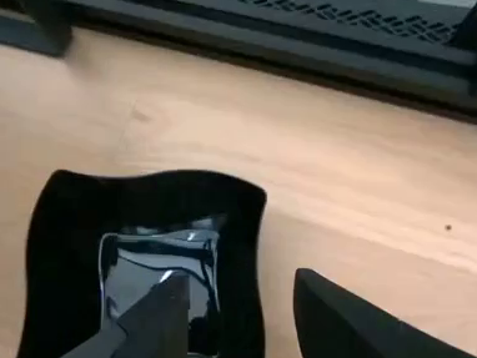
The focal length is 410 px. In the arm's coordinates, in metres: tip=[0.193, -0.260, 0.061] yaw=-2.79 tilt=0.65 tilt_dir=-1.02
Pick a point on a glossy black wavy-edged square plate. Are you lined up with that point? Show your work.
Glossy black wavy-edged square plate: pixel (206, 233)
Where the gripper would land if lowered straight down: (247, 300)
Offset right in the image ≈ -0.017 m
Offset up in the image ≈ 0.027 m
Image right, in the arm's axes = (cos(yaw), sin(yaw)) = (cos(-2.79), sin(-2.79)) = (-0.939, -0.344)
Image up, in the arm's axes = (-sin(yaw), cos(yaw)) = (0.344, -0.939)
Move = offset right * image right + offset up * image up = -0.017 * (-0.939, -0.344) + 0.027 * (0.344, -0.939) = (0.025, -0.020) m
New position = tip + move = (0.193, -0.260) + (0.025, -0.020) = (0.218, -0.280) m
Distance to move = sqrt(0.025^2 + (-0.020)^2) = 0.032 m
Lined up (within 0.02 m)? 0.032 >= 0.02, so no
